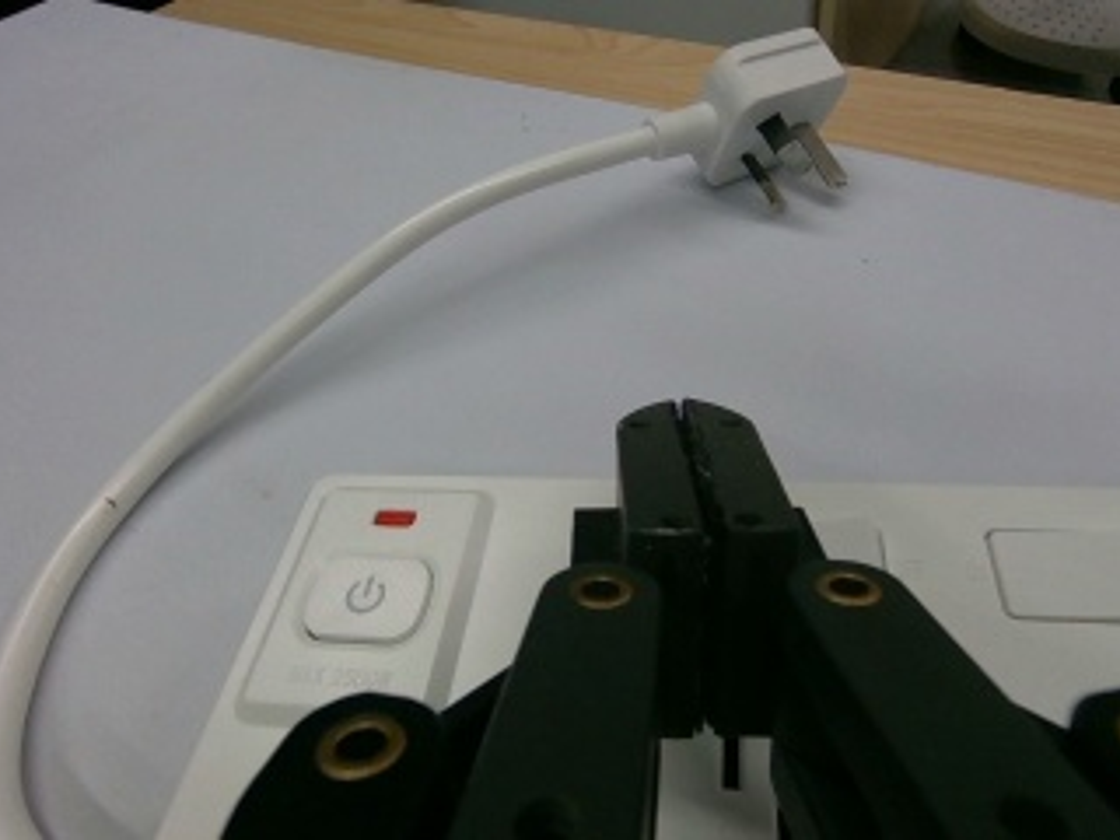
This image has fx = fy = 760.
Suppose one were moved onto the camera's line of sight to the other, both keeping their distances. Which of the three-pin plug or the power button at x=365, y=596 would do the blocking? the power button
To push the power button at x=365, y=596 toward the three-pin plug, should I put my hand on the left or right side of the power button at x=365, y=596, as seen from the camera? left
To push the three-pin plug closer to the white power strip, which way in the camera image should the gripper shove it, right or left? right
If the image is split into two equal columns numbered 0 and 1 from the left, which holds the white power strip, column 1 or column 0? column 1
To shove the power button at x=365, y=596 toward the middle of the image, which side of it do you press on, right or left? left
